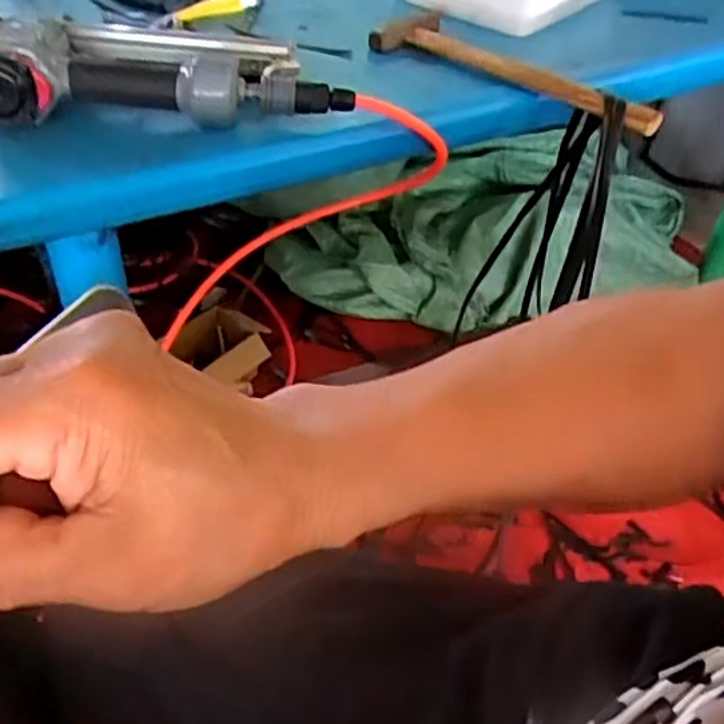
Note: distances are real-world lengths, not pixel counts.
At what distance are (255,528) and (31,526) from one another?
52mm

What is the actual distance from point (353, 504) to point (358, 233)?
1013mm

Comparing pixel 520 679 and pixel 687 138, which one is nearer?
pixel 520 679

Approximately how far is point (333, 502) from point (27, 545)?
0.077m

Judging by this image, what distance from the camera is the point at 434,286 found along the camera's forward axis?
1.129 m

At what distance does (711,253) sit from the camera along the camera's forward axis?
125.1 cm

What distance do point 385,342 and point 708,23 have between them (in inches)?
23.48

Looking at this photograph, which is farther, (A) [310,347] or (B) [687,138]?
(B) [687,138]

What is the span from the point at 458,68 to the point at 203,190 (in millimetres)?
289

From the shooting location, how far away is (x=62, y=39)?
1.989 ft

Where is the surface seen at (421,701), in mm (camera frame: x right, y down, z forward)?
(25, 144, 330)

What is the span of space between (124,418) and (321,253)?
1.060m

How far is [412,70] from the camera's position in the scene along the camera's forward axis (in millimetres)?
719

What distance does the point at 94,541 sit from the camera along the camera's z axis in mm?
173

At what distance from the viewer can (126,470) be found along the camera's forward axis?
171 mm

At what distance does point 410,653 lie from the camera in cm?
33.8

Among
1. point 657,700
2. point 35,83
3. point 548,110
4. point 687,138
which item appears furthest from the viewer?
point 687,138

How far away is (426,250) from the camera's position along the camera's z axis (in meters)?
1.138

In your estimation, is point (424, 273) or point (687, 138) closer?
point (424, 273)

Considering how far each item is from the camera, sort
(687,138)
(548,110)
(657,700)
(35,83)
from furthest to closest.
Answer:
(687,138) > (548,110) > (35,83) > (657,700)

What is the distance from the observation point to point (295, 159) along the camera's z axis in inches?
23.20

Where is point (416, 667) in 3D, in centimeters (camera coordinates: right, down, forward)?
(2.3, 13.2, 33.6)

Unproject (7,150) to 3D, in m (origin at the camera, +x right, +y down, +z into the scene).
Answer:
(-0.257, -0.153, 0.542)
